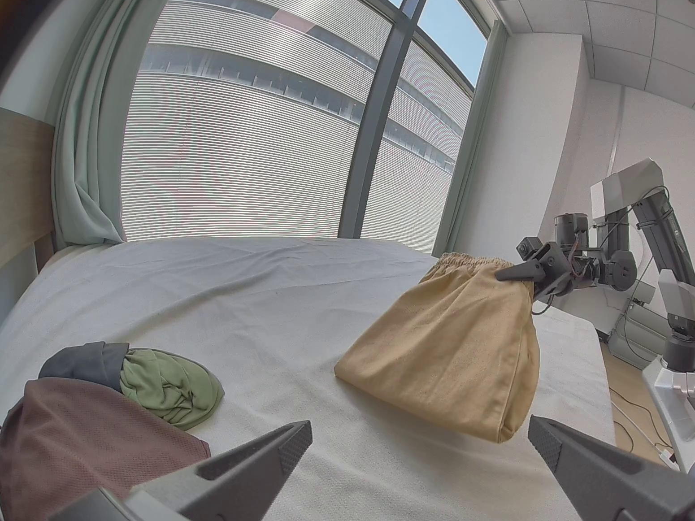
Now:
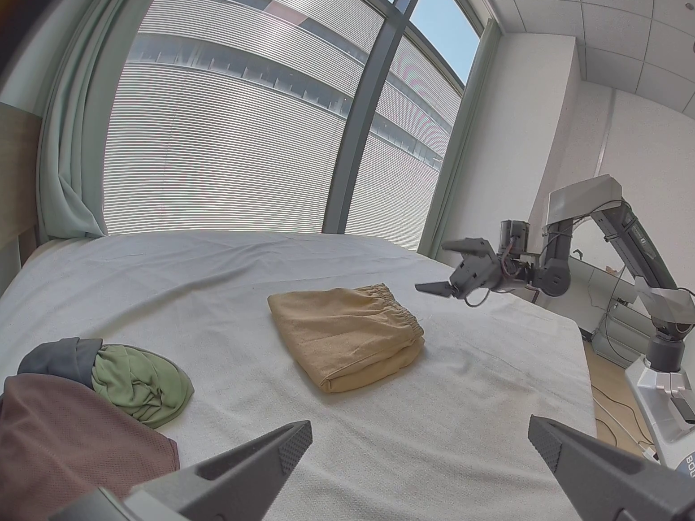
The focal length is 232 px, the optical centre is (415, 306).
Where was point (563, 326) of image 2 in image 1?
[580, 328]
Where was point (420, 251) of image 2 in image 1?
[434, 254]
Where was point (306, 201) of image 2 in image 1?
[320, 205]
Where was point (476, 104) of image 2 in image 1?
[487, 106]
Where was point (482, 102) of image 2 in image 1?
[492, 104]
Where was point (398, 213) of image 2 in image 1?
[412, 216]
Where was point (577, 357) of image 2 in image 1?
[595, 358]
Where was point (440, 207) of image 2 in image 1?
[454, 210]
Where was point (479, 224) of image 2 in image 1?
[493, 224]
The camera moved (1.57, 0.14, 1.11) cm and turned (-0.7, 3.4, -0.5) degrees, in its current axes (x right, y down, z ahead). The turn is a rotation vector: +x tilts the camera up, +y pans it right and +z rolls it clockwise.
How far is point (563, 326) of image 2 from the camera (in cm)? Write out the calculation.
Match in image 1: (580, 328)
Lens distortion: too large to triangulate
Estimated depth ≈ 92.3 cm
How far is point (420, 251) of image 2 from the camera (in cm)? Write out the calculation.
Match in image 1: (434, 254)
Lens distortion: small
Corrected for the turn = (434, 254) rotated by (0.7, -3.4, 0.5) degrees = (421, 251)
Disparity in x = 421 − 420 = 1 px, too small to triangulate
Estimated depth ≈ 218.6 cm
